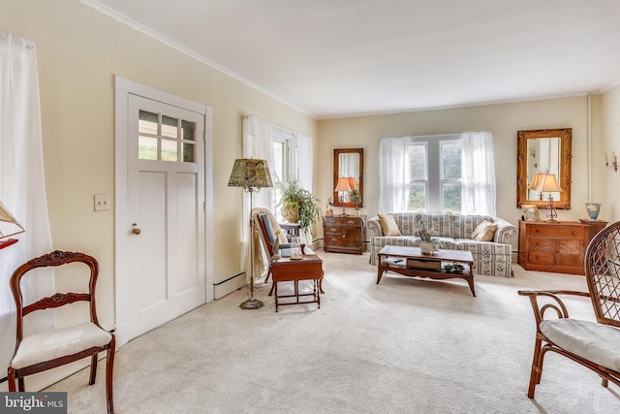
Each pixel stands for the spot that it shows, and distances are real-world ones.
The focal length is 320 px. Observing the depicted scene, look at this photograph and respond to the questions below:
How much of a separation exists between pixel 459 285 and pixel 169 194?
364 centimetres

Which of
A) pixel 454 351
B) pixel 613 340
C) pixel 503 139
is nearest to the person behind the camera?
pixel 613 340

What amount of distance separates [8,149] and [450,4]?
10.3 ft

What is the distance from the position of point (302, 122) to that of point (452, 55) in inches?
119

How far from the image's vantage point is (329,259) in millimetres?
5613

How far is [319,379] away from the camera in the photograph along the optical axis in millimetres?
2113

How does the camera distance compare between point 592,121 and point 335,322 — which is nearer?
point 335,322

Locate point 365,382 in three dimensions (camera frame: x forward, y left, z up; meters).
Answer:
(2.08, -0.37, -1.15)

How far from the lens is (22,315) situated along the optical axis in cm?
181

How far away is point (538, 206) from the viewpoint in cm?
512

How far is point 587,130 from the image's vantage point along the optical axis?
16.0 feet

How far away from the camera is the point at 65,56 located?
7.16 ft

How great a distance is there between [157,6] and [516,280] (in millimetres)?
5077

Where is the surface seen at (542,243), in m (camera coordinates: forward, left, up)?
(4.70, -3.48, -0.55)

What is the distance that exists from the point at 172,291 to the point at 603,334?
3244 mm

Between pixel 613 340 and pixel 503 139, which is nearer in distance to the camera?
pixel 613 340

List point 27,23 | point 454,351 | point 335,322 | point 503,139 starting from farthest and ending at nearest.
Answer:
1. point 503,139
2. point 335,322
3. point 454,351
4. point 27,23

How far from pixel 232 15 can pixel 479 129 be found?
4.58 metres

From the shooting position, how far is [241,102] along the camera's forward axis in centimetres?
410

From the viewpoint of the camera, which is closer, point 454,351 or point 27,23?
point 27,23

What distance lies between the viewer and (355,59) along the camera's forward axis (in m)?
3.52

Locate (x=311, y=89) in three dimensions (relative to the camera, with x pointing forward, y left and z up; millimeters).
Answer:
(4633, -21, 1722)

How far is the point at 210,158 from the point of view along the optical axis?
11.5 ft
